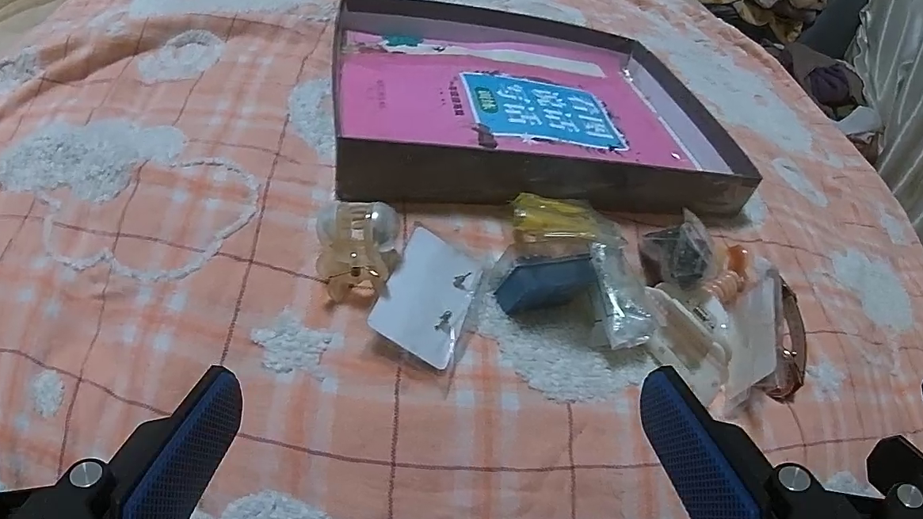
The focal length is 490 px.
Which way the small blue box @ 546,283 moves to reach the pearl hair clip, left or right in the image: left.
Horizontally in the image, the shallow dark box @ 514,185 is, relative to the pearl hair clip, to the right.
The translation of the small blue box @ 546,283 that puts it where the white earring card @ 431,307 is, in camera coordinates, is 53 millimetres to the left, 10 millimetres down and 5 millimetres back.
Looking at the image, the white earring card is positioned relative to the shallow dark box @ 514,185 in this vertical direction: down.
